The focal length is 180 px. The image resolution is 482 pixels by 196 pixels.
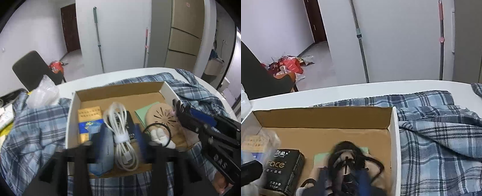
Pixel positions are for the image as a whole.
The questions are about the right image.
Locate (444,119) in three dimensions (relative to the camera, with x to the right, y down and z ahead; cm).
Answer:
(12.2, 2.7, 23.7)

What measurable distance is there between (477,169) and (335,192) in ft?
0.534

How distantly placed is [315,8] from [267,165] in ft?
13.419

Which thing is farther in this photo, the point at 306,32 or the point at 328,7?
the point at 306,32

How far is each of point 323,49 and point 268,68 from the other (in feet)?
4.909

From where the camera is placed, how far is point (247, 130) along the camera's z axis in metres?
0.247

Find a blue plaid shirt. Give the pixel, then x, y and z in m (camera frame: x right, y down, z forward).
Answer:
(470, 166), at (0.133, 0.073, 0.169)

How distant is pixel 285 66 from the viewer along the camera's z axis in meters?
2.098

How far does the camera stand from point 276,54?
2.577m

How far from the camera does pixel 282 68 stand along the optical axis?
2047mm

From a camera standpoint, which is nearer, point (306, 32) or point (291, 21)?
point (291, 21)

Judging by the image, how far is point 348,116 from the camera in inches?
9.77

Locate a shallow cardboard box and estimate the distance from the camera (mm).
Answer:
[394,131], 196 mm

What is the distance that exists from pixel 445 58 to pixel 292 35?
282.2 centimetres

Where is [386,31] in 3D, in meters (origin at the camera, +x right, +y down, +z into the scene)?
(0.188, -0.477, 1.198)

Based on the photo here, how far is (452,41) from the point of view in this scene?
1152 millimetres

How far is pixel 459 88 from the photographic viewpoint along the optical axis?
1.118 feet

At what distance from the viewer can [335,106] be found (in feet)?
0.800
